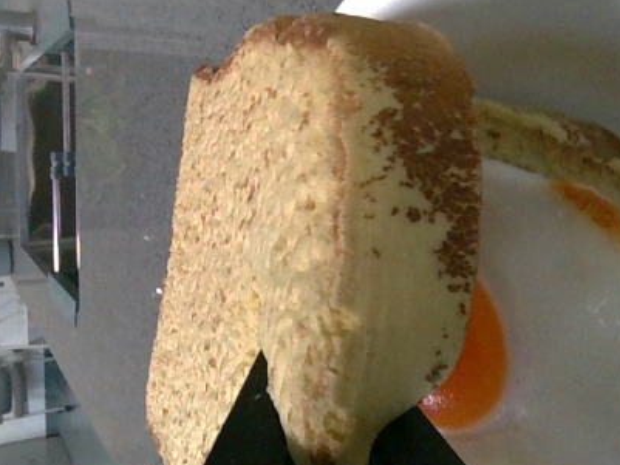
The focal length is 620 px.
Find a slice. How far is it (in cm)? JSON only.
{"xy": [319, 269], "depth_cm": 7.1}
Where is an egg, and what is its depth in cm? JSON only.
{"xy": [569, 362], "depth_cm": 11.2}
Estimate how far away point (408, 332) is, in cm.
6.8
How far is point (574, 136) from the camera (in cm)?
12.3
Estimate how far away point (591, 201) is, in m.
0.110
